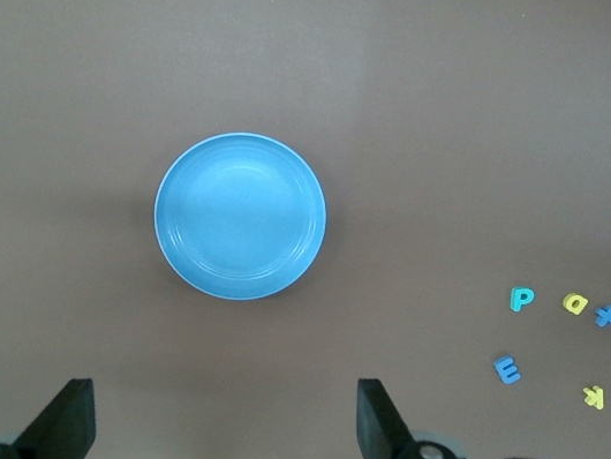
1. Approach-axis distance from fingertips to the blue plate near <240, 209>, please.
374 mm.
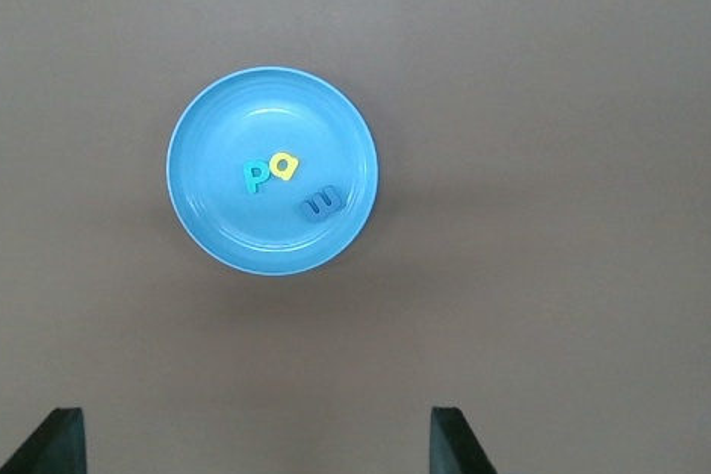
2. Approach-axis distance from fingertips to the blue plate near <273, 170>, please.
405 mm.
